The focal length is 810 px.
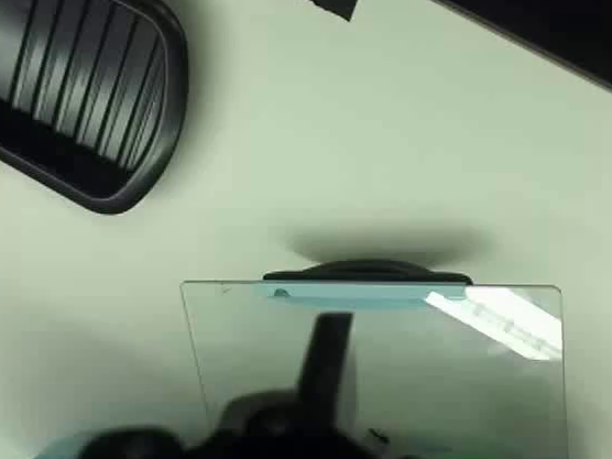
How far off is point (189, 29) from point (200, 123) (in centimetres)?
6.1

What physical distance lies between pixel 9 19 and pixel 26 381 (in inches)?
11.57

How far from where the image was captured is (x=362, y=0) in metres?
0.482

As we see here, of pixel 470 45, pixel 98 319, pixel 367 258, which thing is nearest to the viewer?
pixel 470 45

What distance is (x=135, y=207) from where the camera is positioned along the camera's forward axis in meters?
0.594

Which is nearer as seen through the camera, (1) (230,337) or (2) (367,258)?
(2) (367,258)

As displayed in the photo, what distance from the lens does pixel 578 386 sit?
1.674 feet

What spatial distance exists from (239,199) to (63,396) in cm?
25.2

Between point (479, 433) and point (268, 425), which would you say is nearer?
point (268, 425)

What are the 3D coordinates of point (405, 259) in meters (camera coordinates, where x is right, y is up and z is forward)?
(0.066, -0.020, 0.528)

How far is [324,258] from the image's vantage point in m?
0.551

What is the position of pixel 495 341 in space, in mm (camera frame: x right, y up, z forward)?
(125, -74, 521)

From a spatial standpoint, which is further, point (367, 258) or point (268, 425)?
point (367, 258)

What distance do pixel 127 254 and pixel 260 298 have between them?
0.352 feet

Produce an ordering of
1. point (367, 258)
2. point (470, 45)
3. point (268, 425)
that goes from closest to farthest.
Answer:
point (268, 425) → point (470, 45) → point (367, 258)

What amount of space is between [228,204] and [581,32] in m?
0.841

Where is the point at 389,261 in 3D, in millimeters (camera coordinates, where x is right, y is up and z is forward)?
(55, -21, 527)

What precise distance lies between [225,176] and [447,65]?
17.3 centimetres

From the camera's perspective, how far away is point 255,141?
1.774ft

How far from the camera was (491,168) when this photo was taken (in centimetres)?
48.4

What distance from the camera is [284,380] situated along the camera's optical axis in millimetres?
597

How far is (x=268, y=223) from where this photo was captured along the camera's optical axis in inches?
21.99

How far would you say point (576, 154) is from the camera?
46.2 cm
